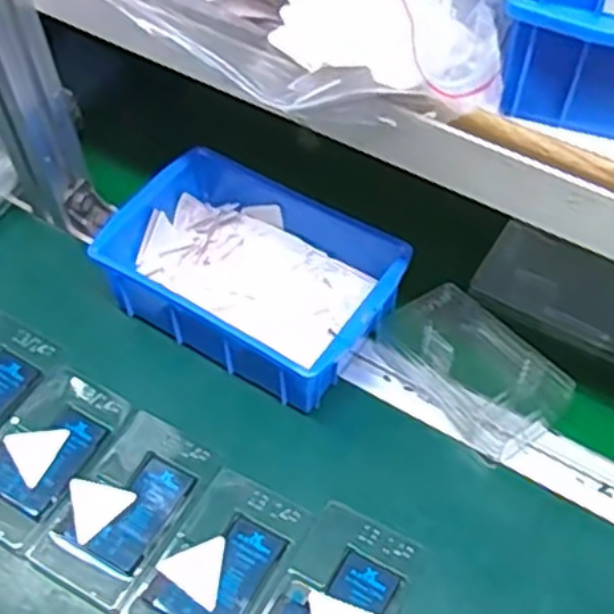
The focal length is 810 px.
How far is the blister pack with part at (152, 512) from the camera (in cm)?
53.9
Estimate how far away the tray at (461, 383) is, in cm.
58.4
